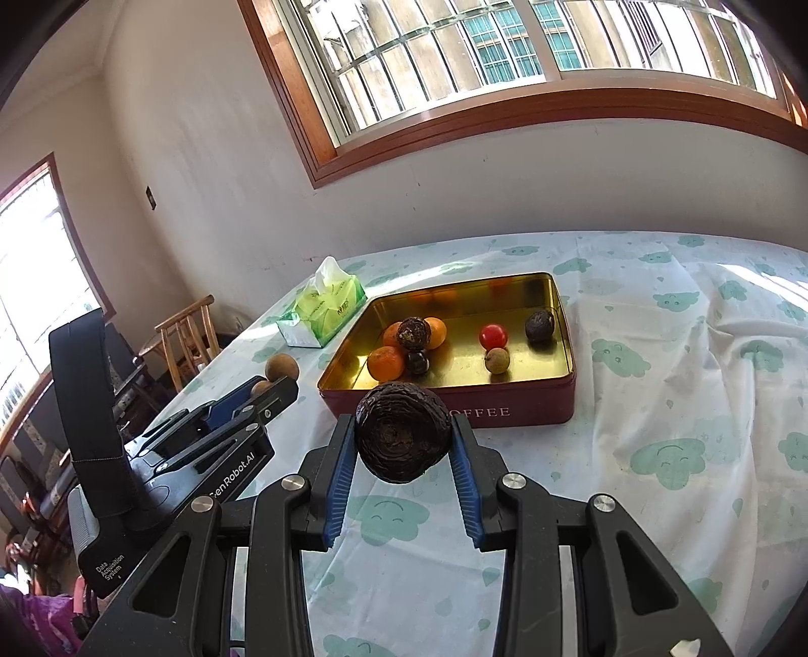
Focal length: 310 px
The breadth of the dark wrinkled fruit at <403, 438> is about 0.037 m.
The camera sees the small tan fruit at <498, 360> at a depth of 0.286 m.
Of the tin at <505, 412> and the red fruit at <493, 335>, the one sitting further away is the red fruit.
